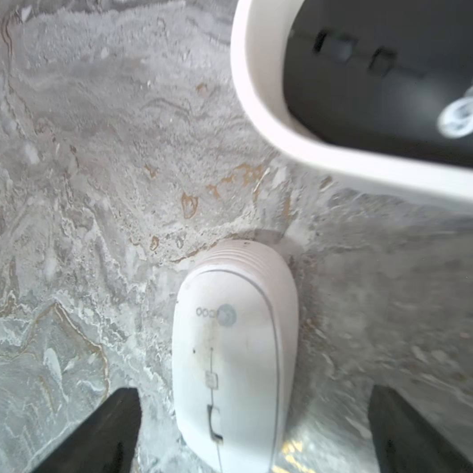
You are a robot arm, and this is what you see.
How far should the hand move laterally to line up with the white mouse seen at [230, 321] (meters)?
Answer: left: 0.013 meters
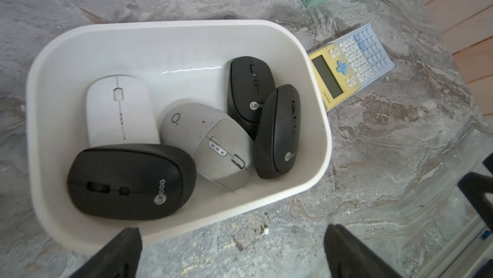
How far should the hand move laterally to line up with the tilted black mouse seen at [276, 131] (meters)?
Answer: right: 0.042 meters
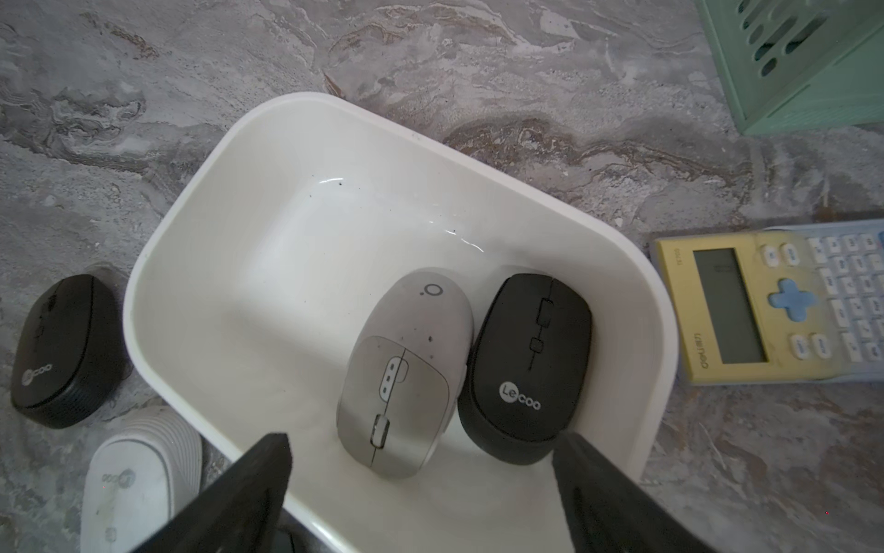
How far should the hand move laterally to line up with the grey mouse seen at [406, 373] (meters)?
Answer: left: 0.010 meters
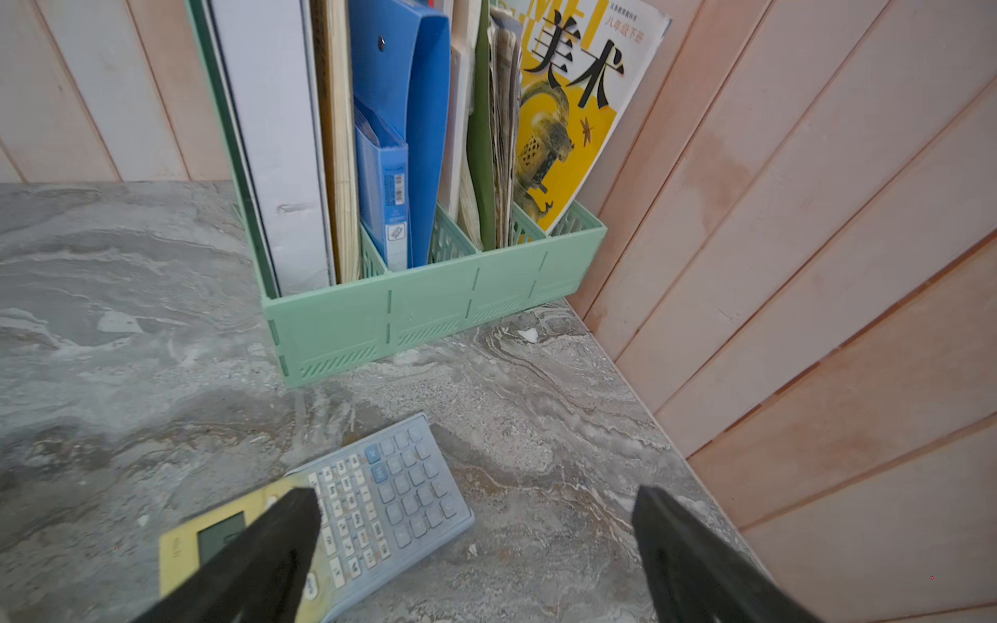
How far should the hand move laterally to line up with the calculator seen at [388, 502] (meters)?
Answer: left: 0.060 meters
